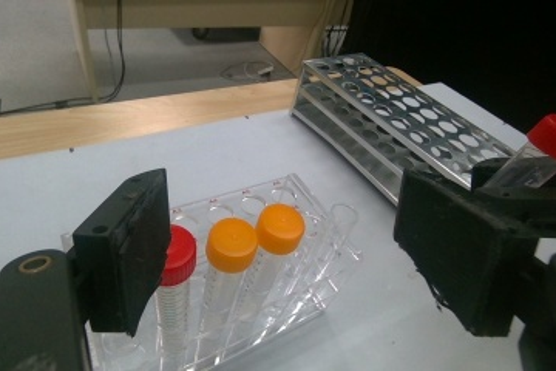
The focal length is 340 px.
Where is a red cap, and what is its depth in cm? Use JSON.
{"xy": [552, 135], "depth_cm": 13.2}
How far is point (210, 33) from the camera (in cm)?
237.3
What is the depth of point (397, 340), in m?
0.243
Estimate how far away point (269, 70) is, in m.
2.086
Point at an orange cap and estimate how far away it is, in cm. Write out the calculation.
Location: (230, 248)
Edge pixels: (226, 271), (237, 218)
Size in pixels = √((237 − 226)² + (271 − 218)²) = 54 px
Physical size ≈ 2.2 cm
Depth = focal length × physical size / size in pixels = 340 × 2.2 / 54 = 13.9 cm
